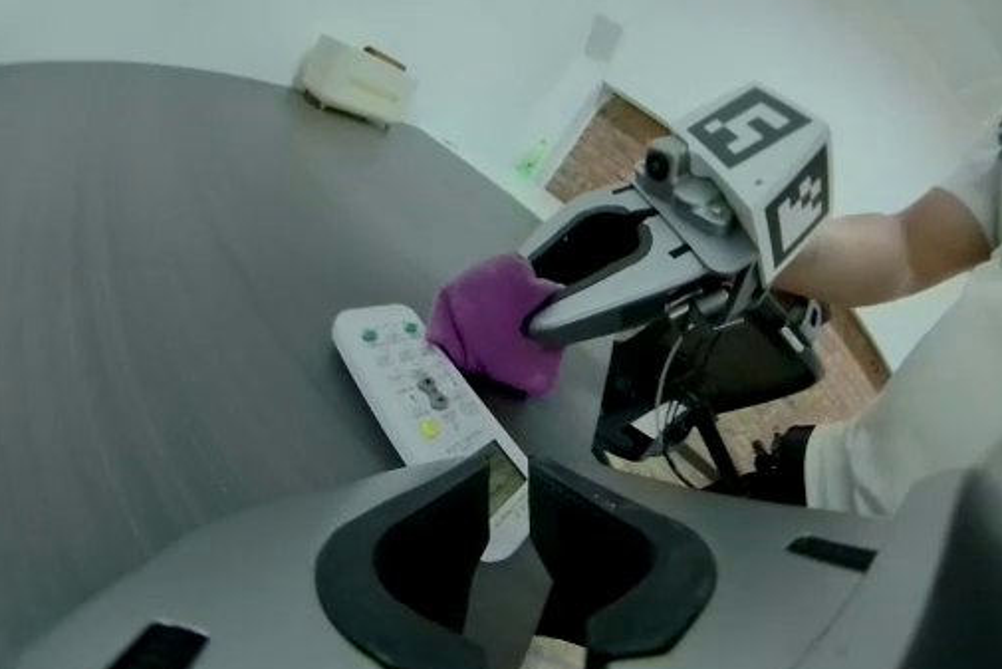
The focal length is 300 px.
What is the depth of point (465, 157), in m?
0.877
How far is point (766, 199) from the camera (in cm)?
9.8
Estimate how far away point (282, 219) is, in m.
0.187
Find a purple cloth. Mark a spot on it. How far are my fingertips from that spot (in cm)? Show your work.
Where the fingertips would meet: pixel (522, 450), depth ≈ 11.0 cm
Purple cloth: pixel (499, 324), depth ≈ 15.9 cm
Ahead = object depth - fingertip depth = 15.9 - 11.0 = 4.9 cm
Right of the fingertips ≈ -0.9 cm
Down from the fingertips ≈ -4.7 cm
Straight-line distance = √(ahead² + right² + down²) = √(4.9² + (-0.9)² + (-4.7)²) = 6.8 cm
